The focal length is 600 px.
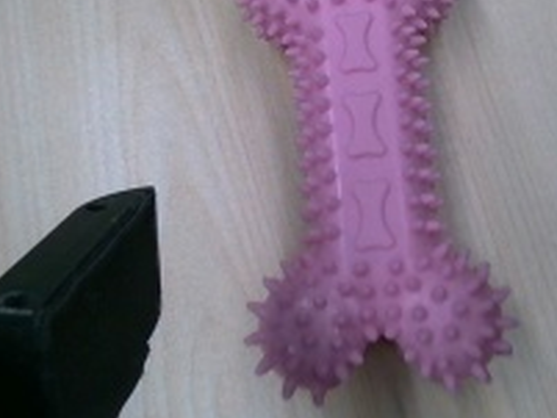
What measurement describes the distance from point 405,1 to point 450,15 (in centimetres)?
2.8

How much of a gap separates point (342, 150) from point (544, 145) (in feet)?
0.198

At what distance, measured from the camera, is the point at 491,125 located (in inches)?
6.29

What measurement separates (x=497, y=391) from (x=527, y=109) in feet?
0.245

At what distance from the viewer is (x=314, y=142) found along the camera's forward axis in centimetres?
14.1

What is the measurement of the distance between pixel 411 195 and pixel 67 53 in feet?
0.369

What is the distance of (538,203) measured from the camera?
6.08 inches

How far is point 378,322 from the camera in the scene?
0.422 ft

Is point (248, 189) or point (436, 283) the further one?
point (248, 189)

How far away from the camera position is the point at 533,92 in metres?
0.160

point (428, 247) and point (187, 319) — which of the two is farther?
point (187, 319)

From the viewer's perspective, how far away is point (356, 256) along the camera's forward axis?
0.132 m

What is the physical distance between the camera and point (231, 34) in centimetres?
17.5

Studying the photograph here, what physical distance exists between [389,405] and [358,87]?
79mm

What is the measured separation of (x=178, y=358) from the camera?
16.1 cm

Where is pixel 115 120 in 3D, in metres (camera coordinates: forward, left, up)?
(0.175, 0.046, 0.026)

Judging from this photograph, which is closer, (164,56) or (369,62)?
(369,62)

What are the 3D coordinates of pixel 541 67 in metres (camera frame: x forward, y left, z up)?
(0.160, -0.073, 0.039)

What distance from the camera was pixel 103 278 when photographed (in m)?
0.078

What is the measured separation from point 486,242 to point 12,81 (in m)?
0.143

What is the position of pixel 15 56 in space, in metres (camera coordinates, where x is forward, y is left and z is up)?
(0.183, 0.078, 0.046)
